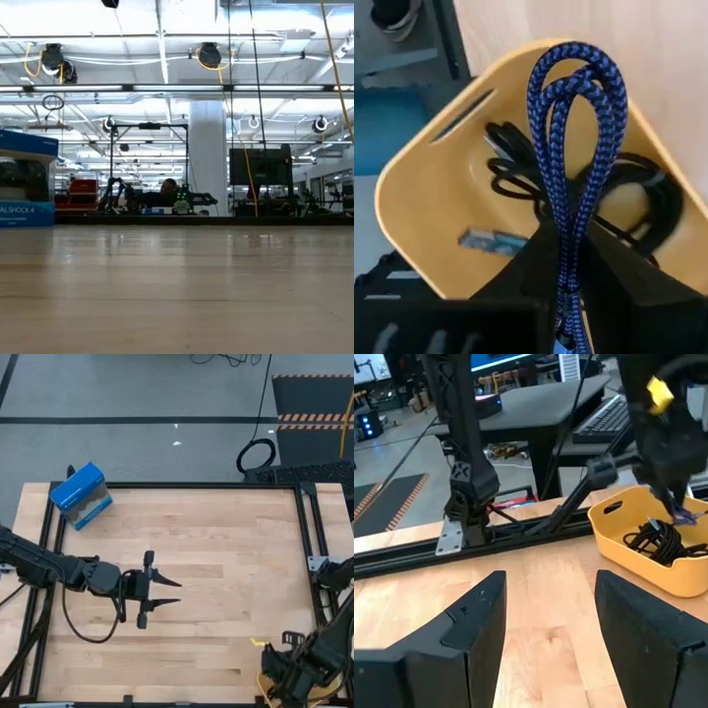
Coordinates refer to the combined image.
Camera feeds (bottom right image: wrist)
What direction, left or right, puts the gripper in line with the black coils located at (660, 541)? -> right
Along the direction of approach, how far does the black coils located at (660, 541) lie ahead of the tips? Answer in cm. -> 35.3
